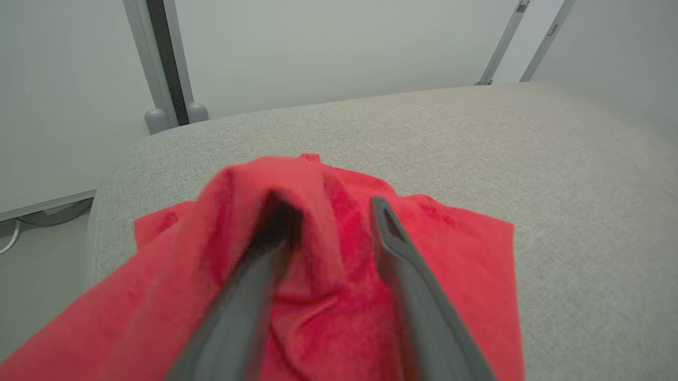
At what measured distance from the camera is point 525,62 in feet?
3.137

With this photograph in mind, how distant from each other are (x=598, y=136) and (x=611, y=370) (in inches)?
15.36

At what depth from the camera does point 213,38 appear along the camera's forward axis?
1.631 ft

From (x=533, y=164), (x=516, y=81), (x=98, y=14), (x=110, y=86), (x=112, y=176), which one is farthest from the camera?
(x=516, y=81)

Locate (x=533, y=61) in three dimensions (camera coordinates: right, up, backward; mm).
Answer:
(692, 460, -923)

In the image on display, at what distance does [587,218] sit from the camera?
0.826 ft

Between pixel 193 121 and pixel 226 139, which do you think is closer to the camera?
pixel 226 139

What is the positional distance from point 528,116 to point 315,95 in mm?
488

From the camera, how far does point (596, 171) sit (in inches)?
12.54

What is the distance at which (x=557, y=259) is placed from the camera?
211 mm

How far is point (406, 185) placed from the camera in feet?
0.829

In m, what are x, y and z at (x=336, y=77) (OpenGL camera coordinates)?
(-0.008, 0.303, -0.703)

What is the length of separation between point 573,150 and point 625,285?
0.214 meters

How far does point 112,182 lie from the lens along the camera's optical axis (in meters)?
0.249

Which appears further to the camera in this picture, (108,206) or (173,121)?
(173,121)

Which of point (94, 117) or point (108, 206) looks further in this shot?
point (94, 117)

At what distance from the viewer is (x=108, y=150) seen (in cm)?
52.1

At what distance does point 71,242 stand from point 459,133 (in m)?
0.788

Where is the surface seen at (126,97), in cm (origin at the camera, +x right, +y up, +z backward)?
(-40.3, 17.7, -48.0)

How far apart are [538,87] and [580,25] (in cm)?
43.0

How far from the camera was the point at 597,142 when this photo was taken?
15.13 inches

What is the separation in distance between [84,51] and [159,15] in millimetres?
134

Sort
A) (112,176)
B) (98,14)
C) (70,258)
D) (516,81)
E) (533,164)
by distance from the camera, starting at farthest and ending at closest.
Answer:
(516,81), (70,258), (98,14), (533,164), (112,176)
